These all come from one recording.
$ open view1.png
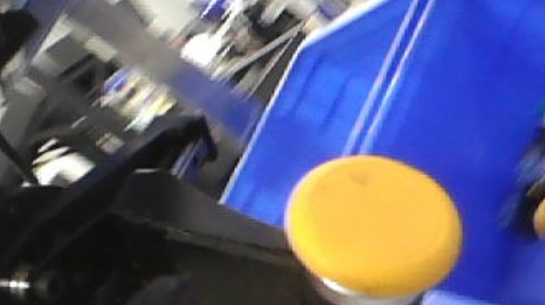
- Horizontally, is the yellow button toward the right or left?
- right
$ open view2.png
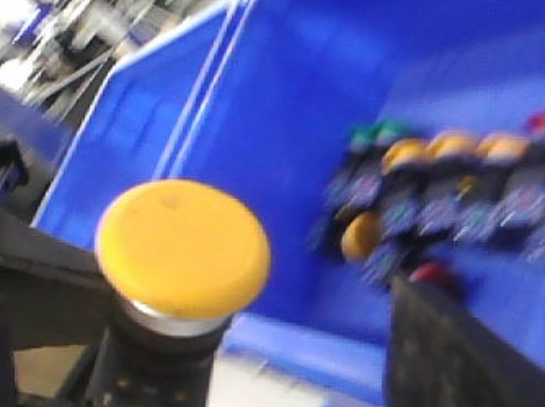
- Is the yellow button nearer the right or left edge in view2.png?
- left
